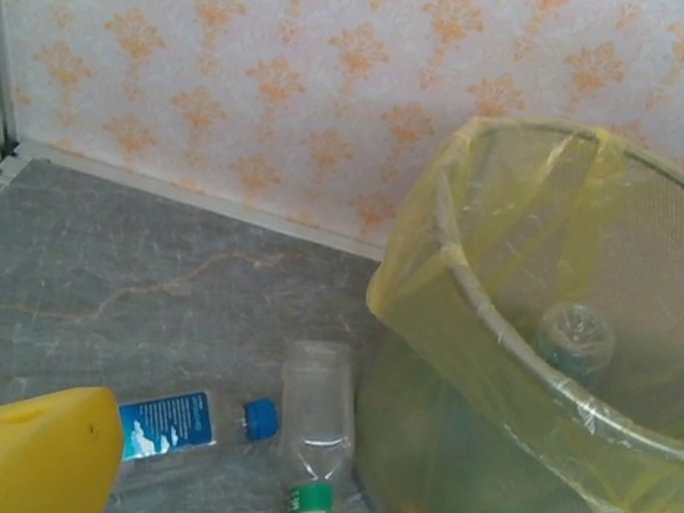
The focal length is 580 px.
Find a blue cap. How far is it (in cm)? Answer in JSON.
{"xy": [260, 411], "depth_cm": 46.1}
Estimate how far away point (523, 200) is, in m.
0.458
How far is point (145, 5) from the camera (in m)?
0.549
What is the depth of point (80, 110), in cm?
63.2
